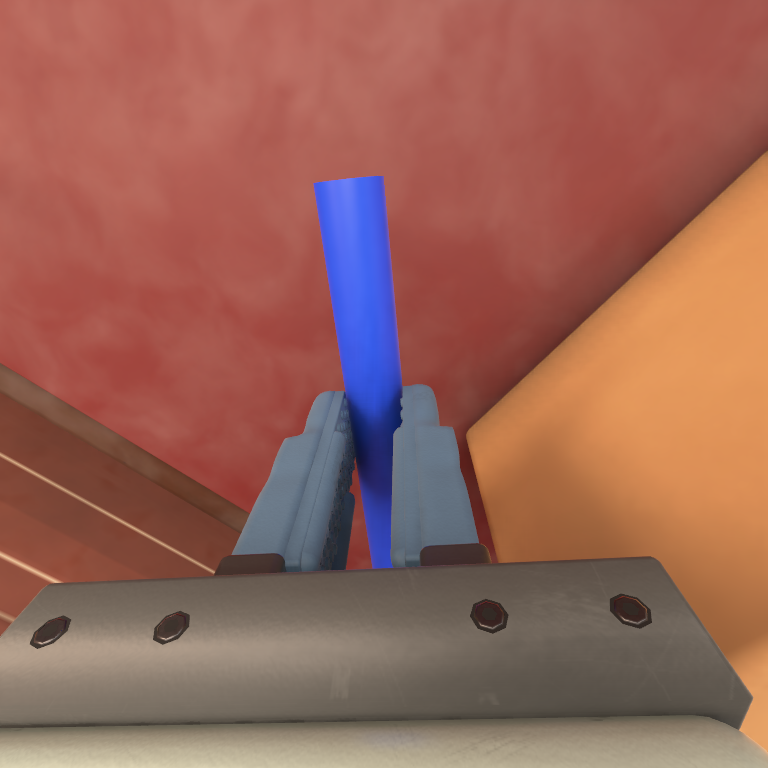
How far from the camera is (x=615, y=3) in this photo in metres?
0.184

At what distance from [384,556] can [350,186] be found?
0.132 m

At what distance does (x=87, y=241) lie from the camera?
0.768 ft

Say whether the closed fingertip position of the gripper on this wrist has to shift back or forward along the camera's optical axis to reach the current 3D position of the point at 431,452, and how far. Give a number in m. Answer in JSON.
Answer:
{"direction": "back", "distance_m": 0.046}

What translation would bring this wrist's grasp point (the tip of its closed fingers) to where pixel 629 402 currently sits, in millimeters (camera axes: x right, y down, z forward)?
(103, -6, 22)

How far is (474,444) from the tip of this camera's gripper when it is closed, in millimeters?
119

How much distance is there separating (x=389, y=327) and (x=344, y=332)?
14 mm

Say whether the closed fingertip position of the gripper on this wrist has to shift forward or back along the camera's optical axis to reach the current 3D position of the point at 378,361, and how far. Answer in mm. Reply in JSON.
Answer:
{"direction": "back", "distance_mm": 20}

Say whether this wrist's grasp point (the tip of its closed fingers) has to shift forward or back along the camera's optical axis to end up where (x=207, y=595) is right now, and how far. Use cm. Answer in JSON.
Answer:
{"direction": "back", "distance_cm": 9.0}

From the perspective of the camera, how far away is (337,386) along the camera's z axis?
0.266 meters

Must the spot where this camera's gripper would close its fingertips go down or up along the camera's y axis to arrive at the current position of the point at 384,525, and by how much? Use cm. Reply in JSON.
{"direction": "down", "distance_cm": 4.0}

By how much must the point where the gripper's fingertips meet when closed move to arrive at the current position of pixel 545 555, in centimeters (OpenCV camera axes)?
(6.4, 5.1, 0.9)

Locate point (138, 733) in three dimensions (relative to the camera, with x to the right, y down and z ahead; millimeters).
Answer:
(-28, 39, 48)

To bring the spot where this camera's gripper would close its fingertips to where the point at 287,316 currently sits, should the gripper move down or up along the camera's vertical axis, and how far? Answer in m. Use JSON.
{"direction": "up", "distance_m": 0.053}

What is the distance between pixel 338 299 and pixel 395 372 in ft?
0.098

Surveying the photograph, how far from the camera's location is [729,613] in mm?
105

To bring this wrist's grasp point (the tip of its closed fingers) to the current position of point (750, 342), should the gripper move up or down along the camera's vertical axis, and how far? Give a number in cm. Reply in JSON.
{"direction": "up", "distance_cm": 2.8}

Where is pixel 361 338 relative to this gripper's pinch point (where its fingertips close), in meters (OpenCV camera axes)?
(-0.005, -0.028, -0.023)

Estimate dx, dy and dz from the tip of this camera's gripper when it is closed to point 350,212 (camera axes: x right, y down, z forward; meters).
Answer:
(-0.007, -0.060, -0.038)

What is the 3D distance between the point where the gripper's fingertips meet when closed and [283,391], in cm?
13.1
